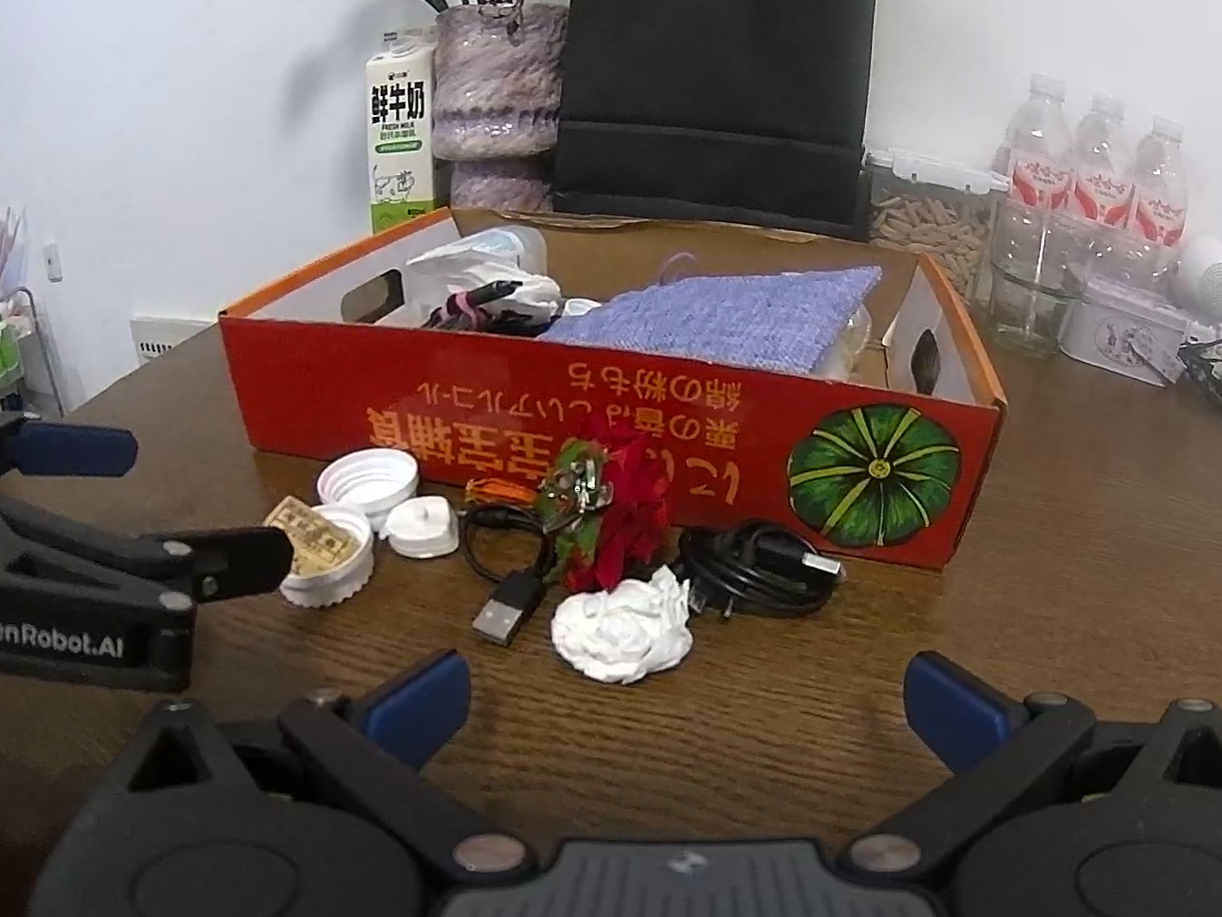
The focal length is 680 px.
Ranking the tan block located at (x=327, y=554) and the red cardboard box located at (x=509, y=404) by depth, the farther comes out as the red cardboard box.
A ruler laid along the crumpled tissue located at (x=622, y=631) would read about 41 mm.
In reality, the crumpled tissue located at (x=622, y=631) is 27 mm wide.
